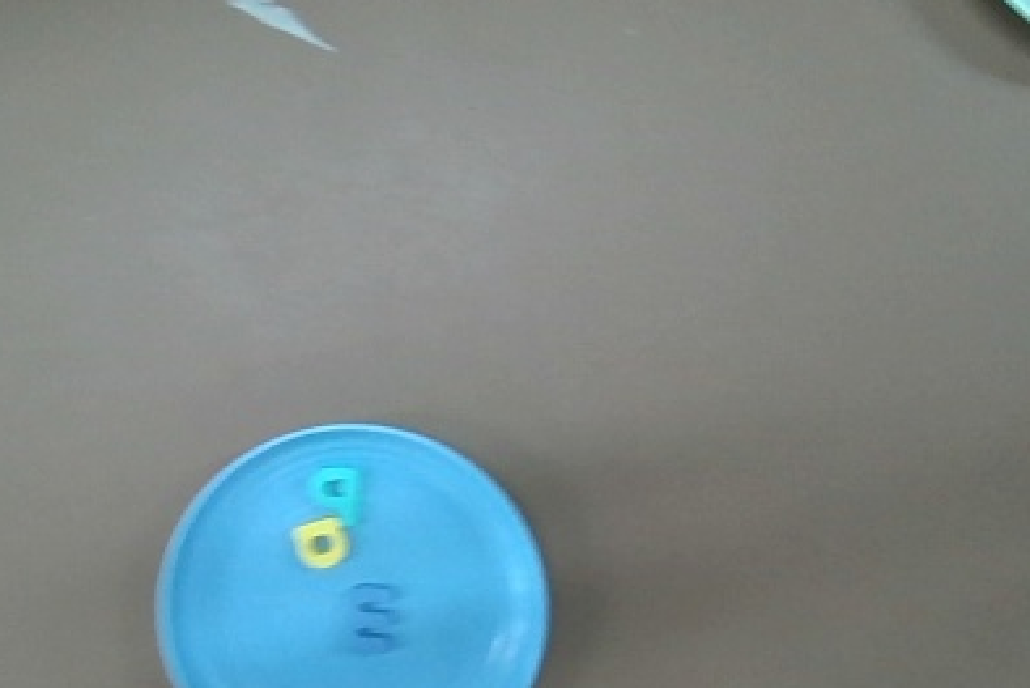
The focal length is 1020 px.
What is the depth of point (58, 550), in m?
0.54
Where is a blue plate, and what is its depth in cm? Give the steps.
Location: (356, 652)
Endpoints: (158, 610), (547, 610)
Apparent size = 547 - 158 = 389 px
True size ≈ 19.9 cm
Distance = focal length * true size / apparent size = 1020 * 19.9 / 389 = 52.2 cm
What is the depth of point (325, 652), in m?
0.54
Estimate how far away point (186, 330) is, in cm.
52.0
